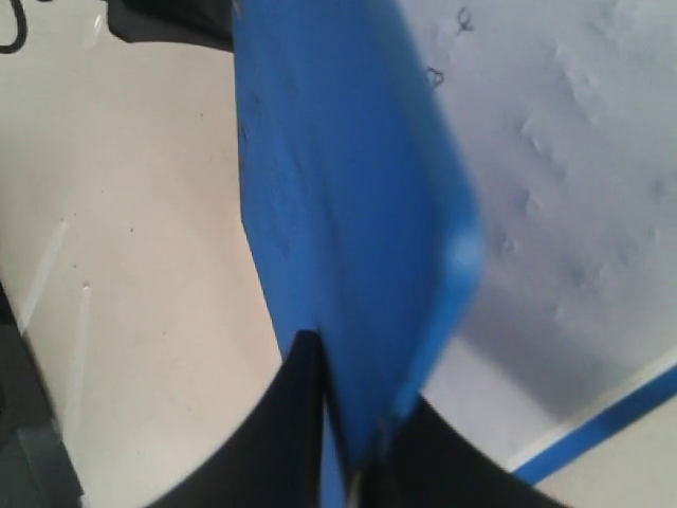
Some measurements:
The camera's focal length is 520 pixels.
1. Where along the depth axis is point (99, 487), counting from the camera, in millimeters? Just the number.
308
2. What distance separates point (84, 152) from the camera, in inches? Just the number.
15.8
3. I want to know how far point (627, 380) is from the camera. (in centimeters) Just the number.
15.6
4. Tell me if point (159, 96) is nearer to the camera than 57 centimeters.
yes
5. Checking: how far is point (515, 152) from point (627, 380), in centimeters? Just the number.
8.3
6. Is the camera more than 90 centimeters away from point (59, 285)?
no
